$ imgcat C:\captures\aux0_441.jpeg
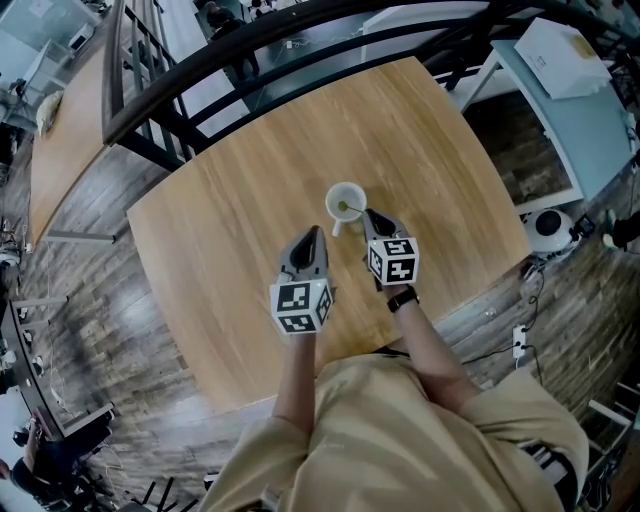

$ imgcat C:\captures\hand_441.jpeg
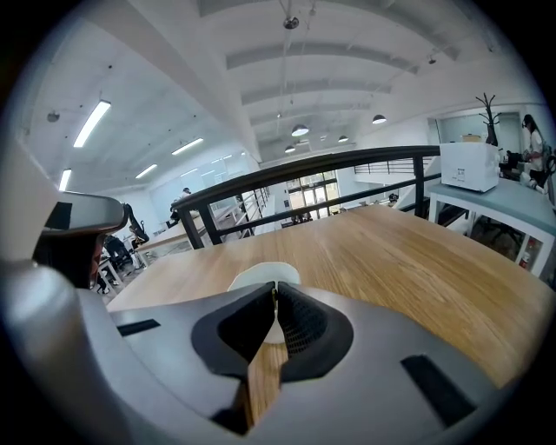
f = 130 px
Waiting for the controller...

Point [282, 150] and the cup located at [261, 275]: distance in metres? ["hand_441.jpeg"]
~6.81 m
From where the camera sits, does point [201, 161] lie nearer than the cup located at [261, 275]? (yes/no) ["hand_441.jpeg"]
no
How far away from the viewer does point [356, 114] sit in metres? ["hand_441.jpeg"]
~4.21 m
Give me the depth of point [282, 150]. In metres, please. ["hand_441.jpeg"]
~6.02 m
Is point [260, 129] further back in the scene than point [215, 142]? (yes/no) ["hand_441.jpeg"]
yes
